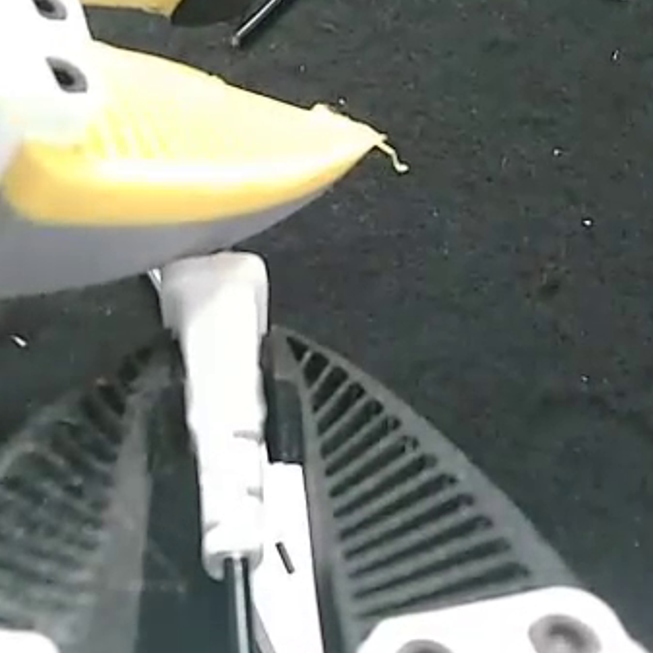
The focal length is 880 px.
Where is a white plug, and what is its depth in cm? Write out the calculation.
Location: (216, 320)
Endpoints: (207, 254), (257, 556)
Size in pixels = √((257 - 207)² + (556 - 254)²) = 306 px
True size ≈ 3.8 cm
Distance = focal length · true size / size in pixels = 880 · 3.8 / 306 = 10.9 cm
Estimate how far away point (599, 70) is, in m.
0.27
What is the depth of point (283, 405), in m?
0.11
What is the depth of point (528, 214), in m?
0.24
